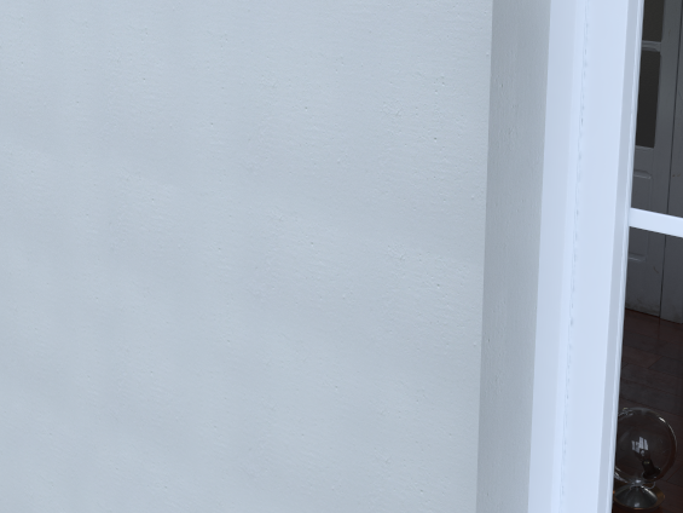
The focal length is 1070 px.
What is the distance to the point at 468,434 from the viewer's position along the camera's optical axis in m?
1.65

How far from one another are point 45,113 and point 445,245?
0.98 m

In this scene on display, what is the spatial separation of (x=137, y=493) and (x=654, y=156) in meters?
2.88

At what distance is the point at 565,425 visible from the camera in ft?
4.53

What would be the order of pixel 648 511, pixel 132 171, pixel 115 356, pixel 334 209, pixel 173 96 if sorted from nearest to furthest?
1. pixel 334 209
2. pixel 173 96
3. pixel 132 171
4. pixel 115 356
5. pixel 648 511

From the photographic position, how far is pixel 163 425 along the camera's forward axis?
2.15 meters

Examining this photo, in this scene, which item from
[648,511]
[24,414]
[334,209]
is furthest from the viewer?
[648,511]

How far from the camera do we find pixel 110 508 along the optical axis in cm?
235

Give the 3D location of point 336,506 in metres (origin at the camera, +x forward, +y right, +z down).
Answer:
(1.89, -0.01, 0.42)

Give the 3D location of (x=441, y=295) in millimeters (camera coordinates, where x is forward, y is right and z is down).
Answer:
(1617, 151, 58)

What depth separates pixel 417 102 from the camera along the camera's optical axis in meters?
1.55

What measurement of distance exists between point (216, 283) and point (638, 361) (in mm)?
2659

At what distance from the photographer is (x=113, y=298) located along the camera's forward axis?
216 cm

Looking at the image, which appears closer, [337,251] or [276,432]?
[337,251]

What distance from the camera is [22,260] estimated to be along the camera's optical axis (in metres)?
2.34

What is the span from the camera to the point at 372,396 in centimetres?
176

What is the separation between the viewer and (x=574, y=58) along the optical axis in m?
1.22

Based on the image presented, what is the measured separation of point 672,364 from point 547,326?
9.89ft

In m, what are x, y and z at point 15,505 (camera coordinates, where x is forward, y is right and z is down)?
(2.60, -0.74, 0.56)

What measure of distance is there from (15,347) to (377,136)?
3.90ft

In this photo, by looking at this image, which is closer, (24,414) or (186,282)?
(186,282)

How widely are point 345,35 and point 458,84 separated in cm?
22

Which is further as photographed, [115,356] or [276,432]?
[115,356]
